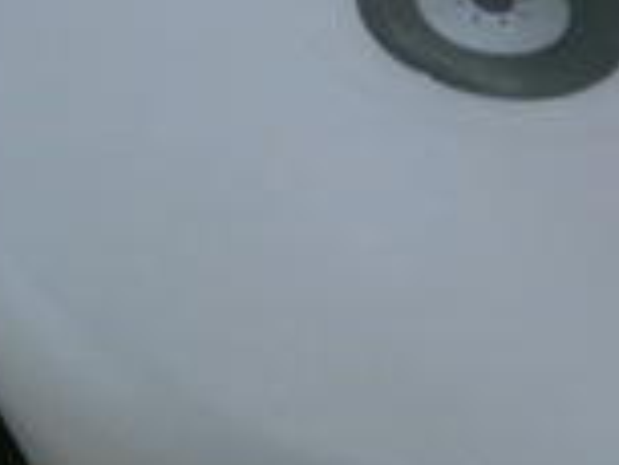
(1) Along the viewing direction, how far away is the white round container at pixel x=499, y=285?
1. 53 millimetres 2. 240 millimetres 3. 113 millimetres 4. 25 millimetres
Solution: 1
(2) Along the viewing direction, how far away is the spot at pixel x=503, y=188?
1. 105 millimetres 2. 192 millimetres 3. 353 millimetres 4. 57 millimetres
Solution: 4
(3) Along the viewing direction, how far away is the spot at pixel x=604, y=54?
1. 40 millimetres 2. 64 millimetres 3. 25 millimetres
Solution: 2
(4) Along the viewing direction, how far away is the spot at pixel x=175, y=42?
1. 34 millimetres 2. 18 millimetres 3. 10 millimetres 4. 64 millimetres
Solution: 4
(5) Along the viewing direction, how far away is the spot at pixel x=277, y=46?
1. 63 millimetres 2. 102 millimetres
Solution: 1
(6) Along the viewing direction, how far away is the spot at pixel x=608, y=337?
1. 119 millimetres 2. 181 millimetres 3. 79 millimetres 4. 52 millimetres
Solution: 4
